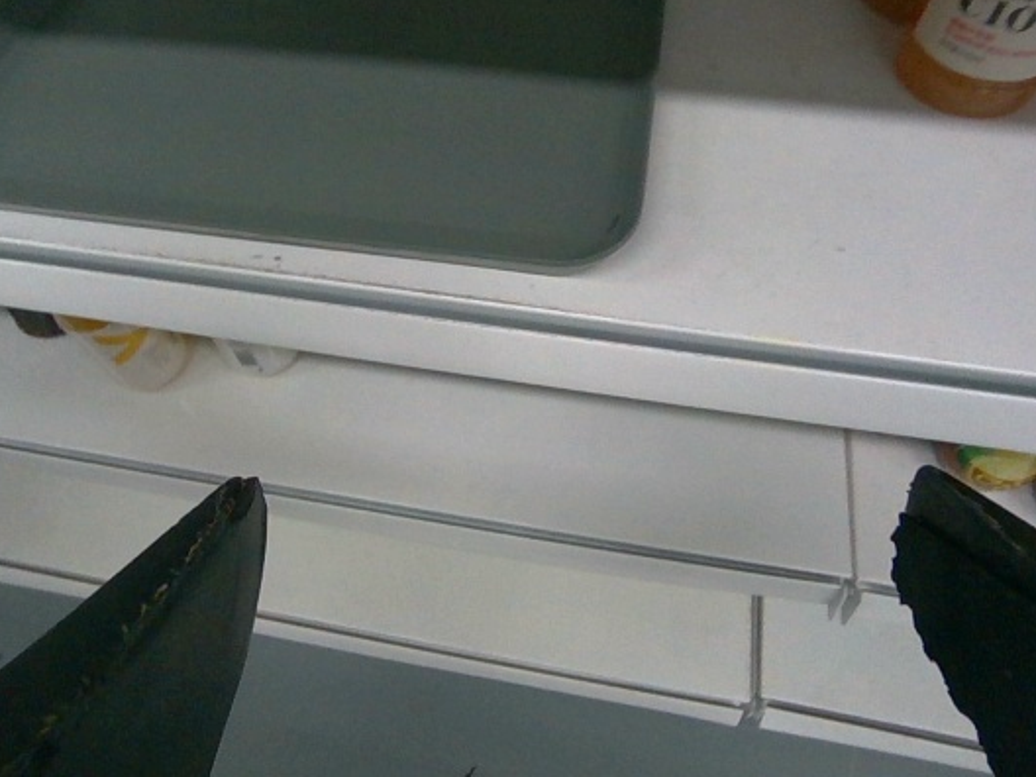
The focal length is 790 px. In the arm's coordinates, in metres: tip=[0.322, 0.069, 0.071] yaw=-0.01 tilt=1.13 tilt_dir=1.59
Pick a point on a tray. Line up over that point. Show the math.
Tray: pixel (360, 71)
Where the gripper would land: (551, 702)
Error right in the picture ≈ -0.090 m
Error up in the picture ≈ 0.283 m
Picture right, in the arm's axes = (cos(yaw), sin(yaw)) = (cos(-0.01), sin(-0.01)) = (1.000, -0.010)
Picture up, in the arm's axes = (-sin(yaw), cos(yaw)) = (0.010, 1.000)
Move = error right × picture right + error up × picture up = -0.090 × (1.000, -0.010) + 0.283 × (0.010, 1.000) = (-0.087, 0.284) m
Goal = tip + move = (0.322, 0.069) + (-0.087, 0.284) = (0.235, 0.353) m
Distance to move = √((-0.087)² + 0.284²) = 0.297 m
Lined up before moving (within 0.02 m)? 0.297 ≥ 0.02, so no
